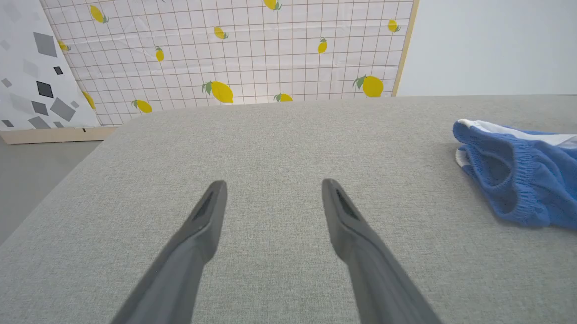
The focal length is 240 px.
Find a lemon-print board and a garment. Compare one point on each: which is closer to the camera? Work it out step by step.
Lemon-print board: at (182, 53), depth: about 86.1 cm
Garment: at (523, 164), depth: about 19.7 cm
Comparison: 19.7 < 86.1
Closer to the camera: garment
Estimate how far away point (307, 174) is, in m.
0.277
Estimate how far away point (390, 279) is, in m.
0.062
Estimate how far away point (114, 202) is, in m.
0.275
